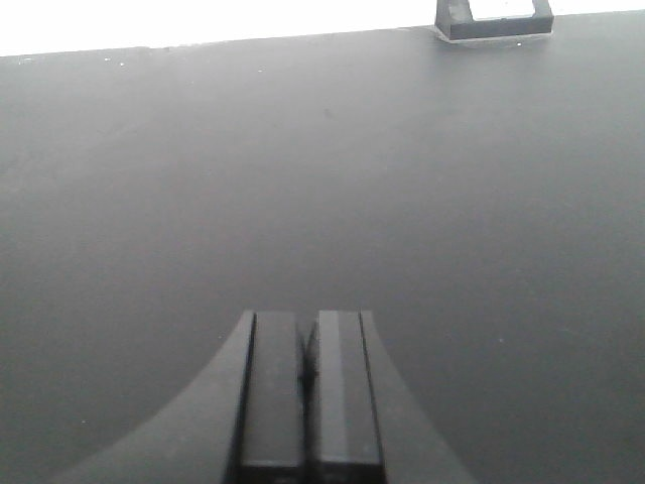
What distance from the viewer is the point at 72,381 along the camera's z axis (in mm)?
282

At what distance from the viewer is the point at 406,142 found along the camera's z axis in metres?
0.479

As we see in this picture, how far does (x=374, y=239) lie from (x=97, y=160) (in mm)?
299

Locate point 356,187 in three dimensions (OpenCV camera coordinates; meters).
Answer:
(0.038, -0.027, 0.416)

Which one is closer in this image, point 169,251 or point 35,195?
point 169,251

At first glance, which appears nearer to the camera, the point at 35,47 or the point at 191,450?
the point at 191,450

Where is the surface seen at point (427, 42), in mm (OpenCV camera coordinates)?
(181, -273, 776)

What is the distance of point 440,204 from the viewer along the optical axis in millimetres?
384

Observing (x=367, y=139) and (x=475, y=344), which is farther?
(x=367, y=139)

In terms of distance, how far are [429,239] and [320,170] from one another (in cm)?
13.5

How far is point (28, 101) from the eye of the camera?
66.7 centimetres

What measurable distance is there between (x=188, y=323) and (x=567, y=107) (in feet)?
1.477

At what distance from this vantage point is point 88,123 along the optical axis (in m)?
0.577

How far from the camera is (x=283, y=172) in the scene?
0.455 meters

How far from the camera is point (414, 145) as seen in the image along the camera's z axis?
1.545 feet

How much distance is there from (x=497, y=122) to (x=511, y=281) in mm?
237

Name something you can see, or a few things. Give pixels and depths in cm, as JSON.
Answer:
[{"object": "socket", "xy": [494, 23], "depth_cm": 76.4}]

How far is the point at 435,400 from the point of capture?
270 millimetres
